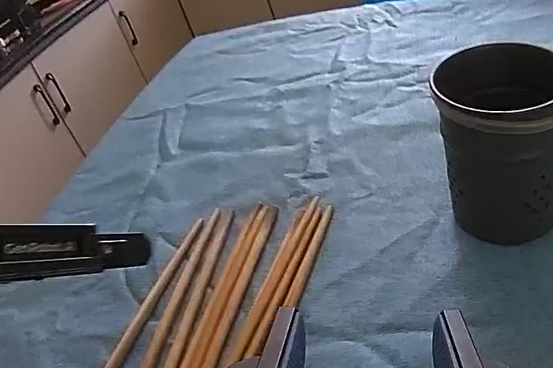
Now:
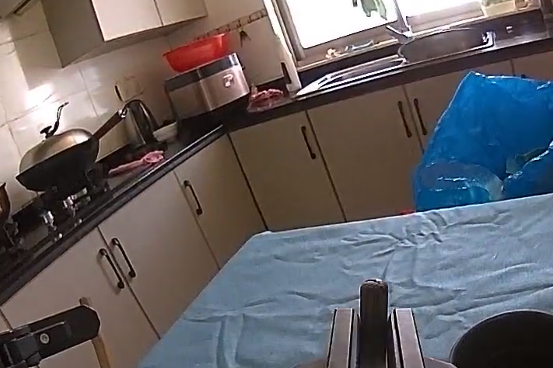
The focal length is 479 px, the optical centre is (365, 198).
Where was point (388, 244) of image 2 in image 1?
[339, 31]
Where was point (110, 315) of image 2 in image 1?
[45, 152]
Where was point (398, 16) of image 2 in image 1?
out of view
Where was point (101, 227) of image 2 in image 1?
[34, 62]
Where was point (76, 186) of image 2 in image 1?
[8, 29]
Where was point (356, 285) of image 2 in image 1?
[307, 66]
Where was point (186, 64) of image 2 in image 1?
out of view
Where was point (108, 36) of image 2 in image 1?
out of view
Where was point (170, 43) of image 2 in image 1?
out of view
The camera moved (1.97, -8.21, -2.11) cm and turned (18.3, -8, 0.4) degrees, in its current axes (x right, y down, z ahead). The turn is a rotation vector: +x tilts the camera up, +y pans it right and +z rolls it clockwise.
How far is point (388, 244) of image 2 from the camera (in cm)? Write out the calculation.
Match in image 1: (339, 31)
Lens distortion: too large to triangulate
Estimated depth ≈ 64.9 cm
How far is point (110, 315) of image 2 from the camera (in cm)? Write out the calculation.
Match in image 1: (45, 152)
Lens distortion: too large to triangulate
Estimated depth ≈ 115.2 cm
